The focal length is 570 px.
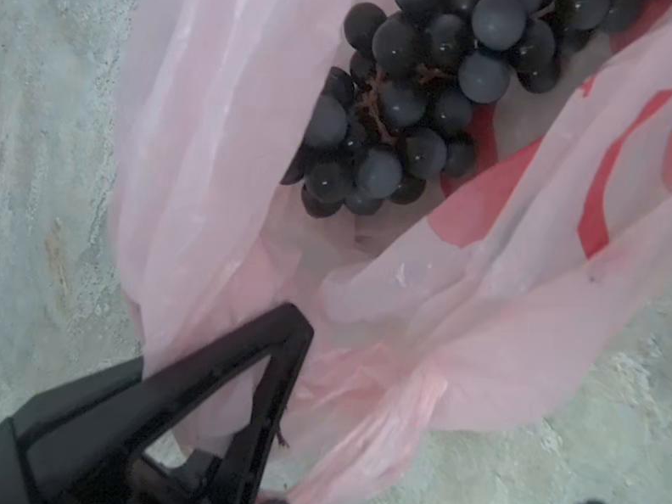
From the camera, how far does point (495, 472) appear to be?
0.24m

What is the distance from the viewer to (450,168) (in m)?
0.22

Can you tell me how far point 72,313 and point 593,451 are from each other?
1.047 feet

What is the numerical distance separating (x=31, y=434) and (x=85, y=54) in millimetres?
292

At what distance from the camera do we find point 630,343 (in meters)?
0.20

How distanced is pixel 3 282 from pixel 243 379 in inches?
12.49

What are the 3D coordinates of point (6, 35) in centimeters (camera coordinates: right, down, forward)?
(-22.9, -14.7, 44.3)

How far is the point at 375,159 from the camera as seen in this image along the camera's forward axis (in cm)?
20.6

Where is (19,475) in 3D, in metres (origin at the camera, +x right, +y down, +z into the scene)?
(-0.071, 0.048, 0.151)

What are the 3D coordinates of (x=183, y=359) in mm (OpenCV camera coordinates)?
(-42, 28, 178)

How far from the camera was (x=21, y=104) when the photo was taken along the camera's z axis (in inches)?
16.97

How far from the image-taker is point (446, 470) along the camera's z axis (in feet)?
0.82

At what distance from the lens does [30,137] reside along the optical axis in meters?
0.42

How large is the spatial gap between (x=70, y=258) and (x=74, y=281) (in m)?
0.01

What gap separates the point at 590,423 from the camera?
0.21 meters

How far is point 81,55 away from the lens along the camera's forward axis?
1.296 feet
